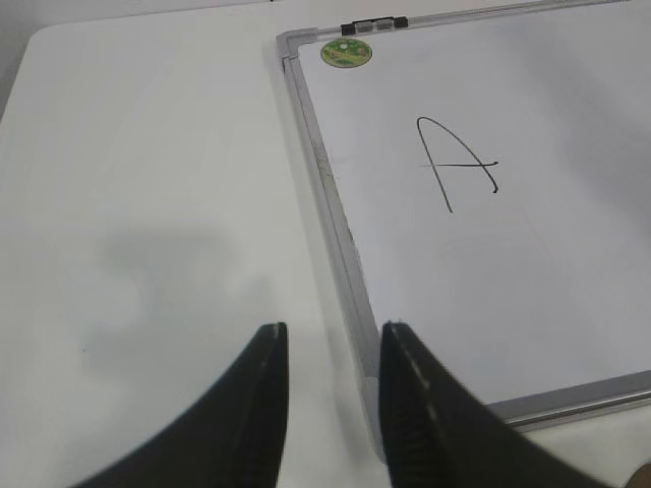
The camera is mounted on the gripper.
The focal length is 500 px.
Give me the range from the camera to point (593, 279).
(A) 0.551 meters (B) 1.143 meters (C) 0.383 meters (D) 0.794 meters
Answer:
(C) 0.383 meters
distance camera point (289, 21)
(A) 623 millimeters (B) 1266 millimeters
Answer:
(A) 623 millimeters
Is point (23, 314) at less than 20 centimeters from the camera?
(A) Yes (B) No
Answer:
(B) No
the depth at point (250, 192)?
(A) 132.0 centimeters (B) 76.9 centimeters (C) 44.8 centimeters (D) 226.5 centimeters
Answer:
(C) 44.8 centimeters
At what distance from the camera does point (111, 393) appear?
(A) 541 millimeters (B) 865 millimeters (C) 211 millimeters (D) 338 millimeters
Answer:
(D) 338 millimeters
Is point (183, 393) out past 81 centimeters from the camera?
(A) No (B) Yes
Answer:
(A) No
